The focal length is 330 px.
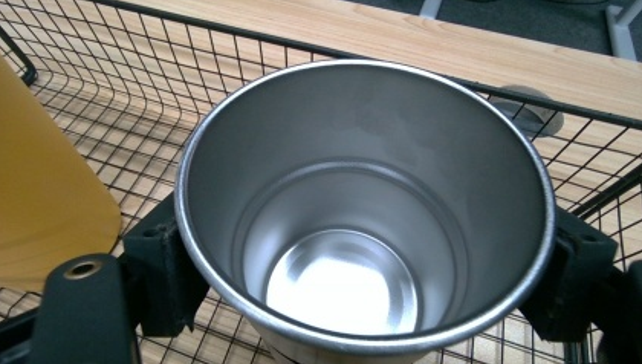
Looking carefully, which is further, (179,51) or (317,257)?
(179,51)

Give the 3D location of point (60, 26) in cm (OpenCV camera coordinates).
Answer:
(-21.5, -12.8, 27.1)

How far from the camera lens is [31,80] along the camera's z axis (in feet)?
0.769

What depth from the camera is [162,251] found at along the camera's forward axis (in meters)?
0.063

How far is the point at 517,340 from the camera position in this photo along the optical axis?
0.152 metres

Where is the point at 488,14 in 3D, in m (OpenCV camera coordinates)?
(0.698, -0.698, 1.375)

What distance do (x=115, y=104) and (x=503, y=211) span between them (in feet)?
0.797

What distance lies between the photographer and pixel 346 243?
0.120 meters

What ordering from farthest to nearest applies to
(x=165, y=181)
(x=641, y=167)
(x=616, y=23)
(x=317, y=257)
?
1. (x=616, y=23)
2. (x=165, y=181)
3. (x=641, y=167)
4. (x=317, y=257)

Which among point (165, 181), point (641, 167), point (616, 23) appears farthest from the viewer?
point (616, 23)

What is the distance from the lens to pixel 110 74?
0.789ft

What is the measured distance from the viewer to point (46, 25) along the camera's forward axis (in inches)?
10.70

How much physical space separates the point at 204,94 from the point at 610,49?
1.630 metres

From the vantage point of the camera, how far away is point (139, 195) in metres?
0.189

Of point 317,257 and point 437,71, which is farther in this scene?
point 437,71

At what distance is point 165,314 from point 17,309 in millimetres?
146

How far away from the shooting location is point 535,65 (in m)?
0.256

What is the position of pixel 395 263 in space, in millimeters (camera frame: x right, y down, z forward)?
(25, 28, 114)

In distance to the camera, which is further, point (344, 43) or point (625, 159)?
point (344, 43)

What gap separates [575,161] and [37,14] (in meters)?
0.424

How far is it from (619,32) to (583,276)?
172.5cm

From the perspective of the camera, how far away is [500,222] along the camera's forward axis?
7.7cm

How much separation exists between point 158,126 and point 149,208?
0.199ft
